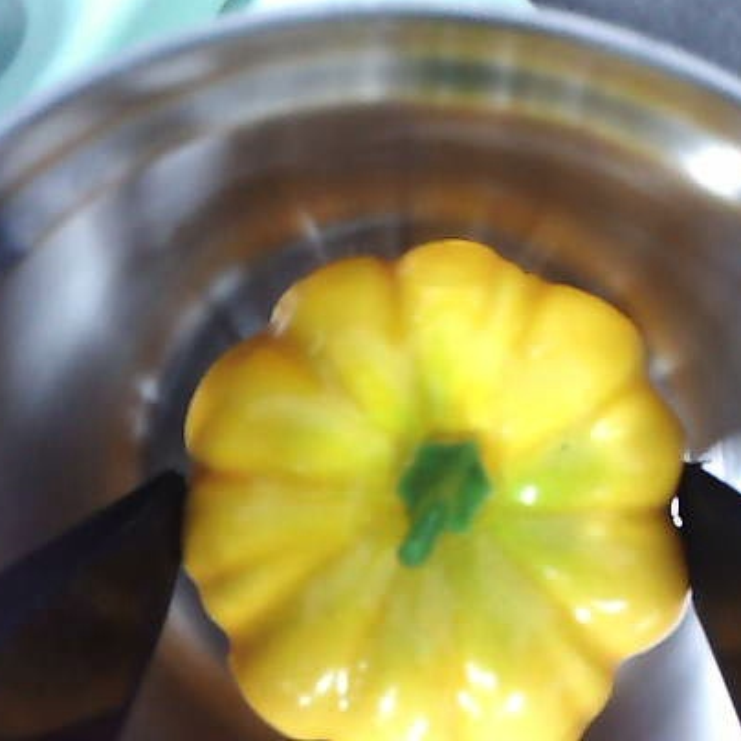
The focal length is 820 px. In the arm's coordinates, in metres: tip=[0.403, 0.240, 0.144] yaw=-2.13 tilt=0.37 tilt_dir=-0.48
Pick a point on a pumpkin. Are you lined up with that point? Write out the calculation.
Pumpkin: pixel (433, 393)
Where the gripper would land: (435, 496)
Gap right in the image ≈ 0.000 m
Gap up in the image ≈ 0.017 m
Image right, in the arm's axes = (cos(yaw), sin(yaw)) = (cos(-2.13), sin(-2.13)) = (-0.531, -0.848)
Image up, in the arm's axes = (-sin(yaw), cos(yaw)) = (0.848, -0.531)
Move = gap right × image right + gap up × image up = 0.000 × (-0.531, -0.848) + 0.017 × (0.848, -0.531) = (0.014, -0.009) m
Goal = tip + move = (0.403, 0.240) + (0.014, -0.009) = (0.417, 0.231) m
Length of the move = √(0.014² + (-0.009)²) = 0.017 m
Lined up (within 0.02 m)? 0.017 < 0.02, so yes
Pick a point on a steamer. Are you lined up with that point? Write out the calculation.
Steamer: pixel (433, 44)
Where the gripper would land: (435, 496)
Gap right in the image ≈ -0.001 m
Gap up in the image ≈ 0.060 m
Image right, in the arm's axes = (cos(yaw), sin(yaw)) = (cos(-2.13), sin(-2.13)) = (-0.531, -0.848)
Image up, in the arm's axes = (-sin(yaw), cos(yaw)) = (0.848, -0.531)
Move = gap right × image right + gap up × image up = -0.001 × (-0.531, -0.848) + 0.060 × (0.848, -0.531) = (0.051, -0.031) m
Goal = tip + move = (0.403, 0.240) + (0.051, -0.031) = (0.454, 0.209) m
Length of the move = √(0.051² + (-0.031)²) = 0.060 m
Lined up (within 0.02 m)? 0.060 ≥ 0.02, so no
